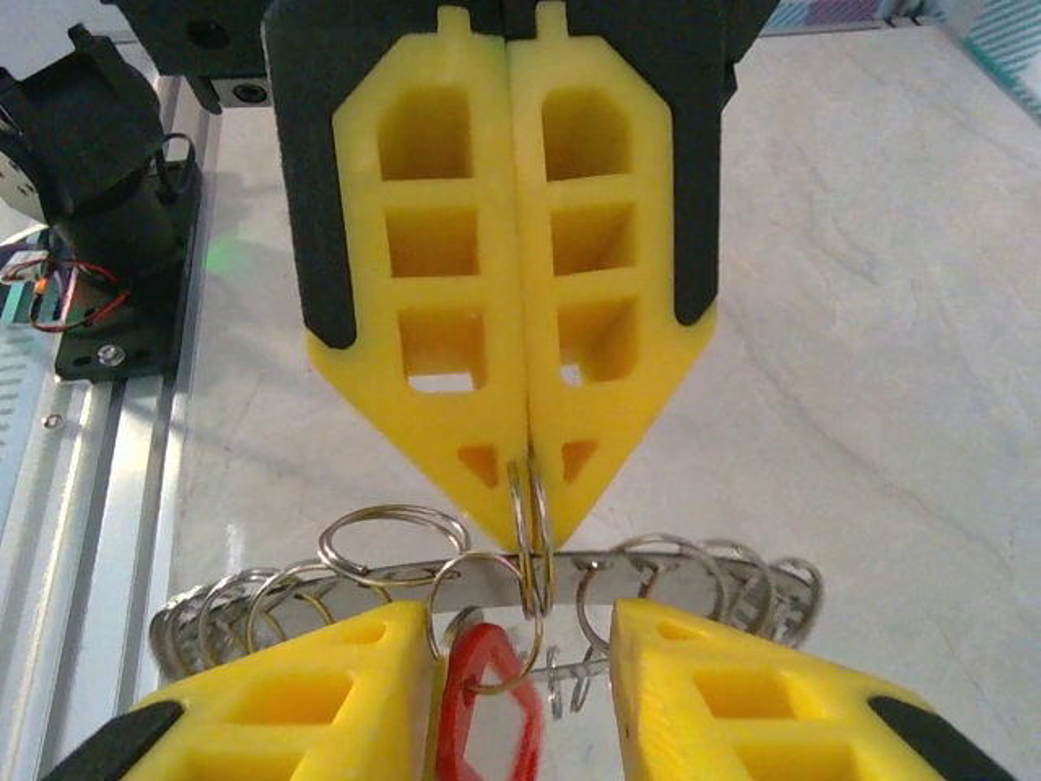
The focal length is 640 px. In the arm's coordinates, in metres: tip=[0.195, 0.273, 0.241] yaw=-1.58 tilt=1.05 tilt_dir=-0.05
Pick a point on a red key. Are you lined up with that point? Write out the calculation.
Red key: at (488, 715)
Going straight down, the gripper lands at: (487, 760)
Offset right in the image ~ 0.000 m
Offset up in the image ~ 0.019 m
Image right, in the arm's axes = (cos(yaw), sin(yaw)) = (cos(-1.58), sin(-1.58)) = (-0.009, -1.000)
Image up, in the arm's axes = (-sin(yaw), cos(yaw)) = (1.000, -0.009)
Move = offset right * image right + offset up * image up = 0.000 * (-0.009, -1.000) + 0.019 * (1.000, -0.009) = (0.019, 0.000) m
Goal = tip + move = (0.195, 0.273) + (0.019, 0.000) = (0.214, 0.273) m
Length of the move = sqrt(0.019**2 + 0.000**2) = 0.019 m
Lined up (within 0.02 m)? 0.019 < 0.02, so yes
